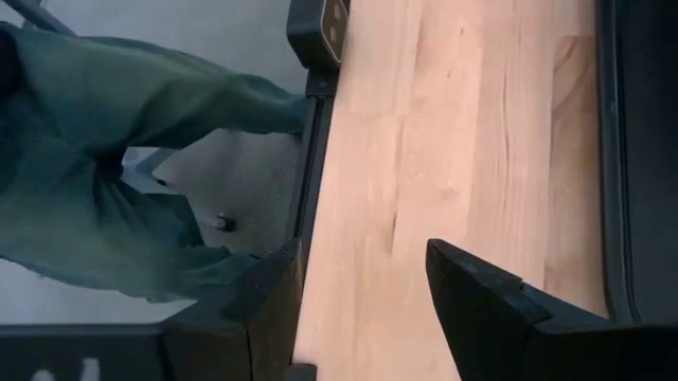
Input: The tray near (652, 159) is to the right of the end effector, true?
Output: yes
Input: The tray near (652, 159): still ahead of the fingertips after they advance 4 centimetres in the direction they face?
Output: yes
